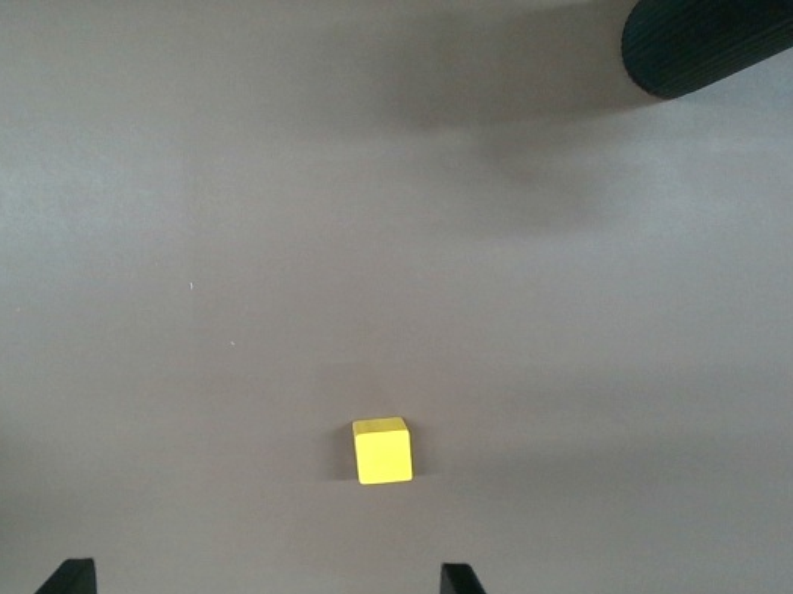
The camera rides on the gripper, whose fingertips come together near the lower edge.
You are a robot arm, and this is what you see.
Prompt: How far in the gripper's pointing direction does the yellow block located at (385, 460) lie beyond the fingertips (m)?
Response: 0.371 m.

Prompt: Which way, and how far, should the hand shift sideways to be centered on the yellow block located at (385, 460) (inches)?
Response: 3.2 in to the right.

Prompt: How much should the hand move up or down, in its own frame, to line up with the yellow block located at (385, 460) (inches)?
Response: 2.8 in down.

